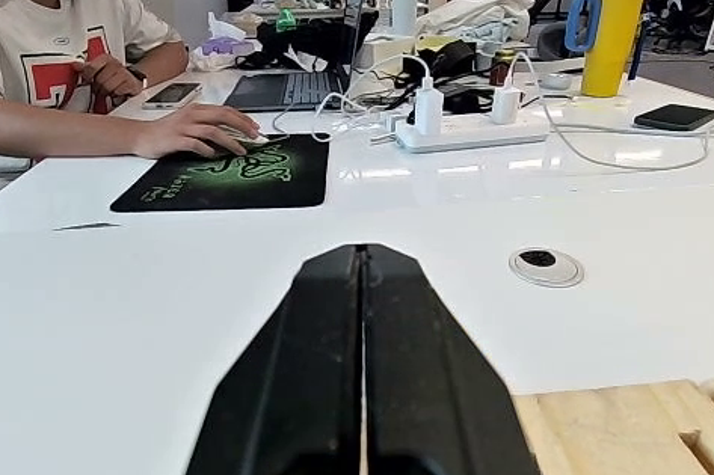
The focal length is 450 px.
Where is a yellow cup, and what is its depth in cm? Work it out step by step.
Location: (613, 5)
Edges: (568, 26), (634, 41)
Size in pixels = sqrt((634 - 568)^2 + (41 - 26)^2) = 68 px
Physical size ≈ 12.2 cm
Distance from the camera = focal length * physical size / size in pixels = 450 * 12.2 / 68 = 80.7 cm
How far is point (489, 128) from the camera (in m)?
0.67
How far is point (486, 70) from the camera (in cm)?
109.6
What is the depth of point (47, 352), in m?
0.31
